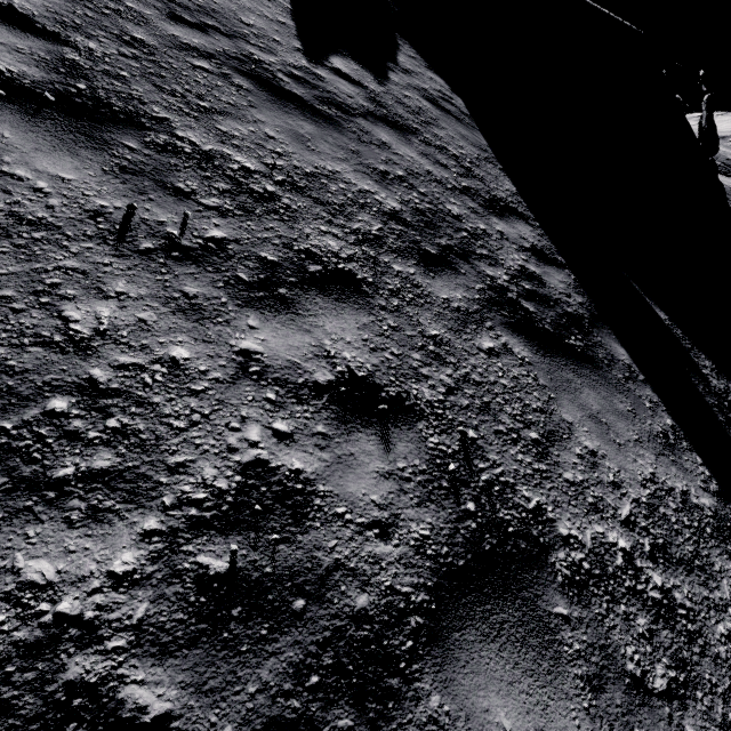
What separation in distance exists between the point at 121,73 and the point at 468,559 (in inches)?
181

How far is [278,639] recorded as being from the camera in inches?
56.1

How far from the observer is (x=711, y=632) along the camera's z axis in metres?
2.45

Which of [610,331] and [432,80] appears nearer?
[610,331]

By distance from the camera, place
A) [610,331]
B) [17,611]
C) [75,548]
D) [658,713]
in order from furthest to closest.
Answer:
[610,331] → [658,713] → [75,548] → [17,611]

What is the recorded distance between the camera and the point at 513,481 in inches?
96.0

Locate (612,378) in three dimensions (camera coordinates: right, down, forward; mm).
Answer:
(2643, 140, 3906)

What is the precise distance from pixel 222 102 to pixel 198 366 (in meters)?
3.15

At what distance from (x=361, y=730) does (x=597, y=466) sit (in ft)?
8.20

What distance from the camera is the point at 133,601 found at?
51.4 inches

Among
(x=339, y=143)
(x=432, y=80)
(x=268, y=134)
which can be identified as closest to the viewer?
(x=268, y=134)

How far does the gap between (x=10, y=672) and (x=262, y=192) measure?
3.08m

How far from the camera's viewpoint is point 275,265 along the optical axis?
103 inches

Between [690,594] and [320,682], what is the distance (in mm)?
2739

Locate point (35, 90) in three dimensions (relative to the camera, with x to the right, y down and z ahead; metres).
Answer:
(-2.32, -1.93, 2.57)

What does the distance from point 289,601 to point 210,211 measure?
251 cm

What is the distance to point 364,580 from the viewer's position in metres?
1.68

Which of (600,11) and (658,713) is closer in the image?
(658,713)

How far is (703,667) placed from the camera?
2248mm

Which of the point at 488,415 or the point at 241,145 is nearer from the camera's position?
the point at 488,415

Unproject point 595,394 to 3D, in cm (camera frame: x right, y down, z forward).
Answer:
(224, 28, 356)

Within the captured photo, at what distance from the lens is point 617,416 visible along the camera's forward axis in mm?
3502

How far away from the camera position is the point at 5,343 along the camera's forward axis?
1596 mm
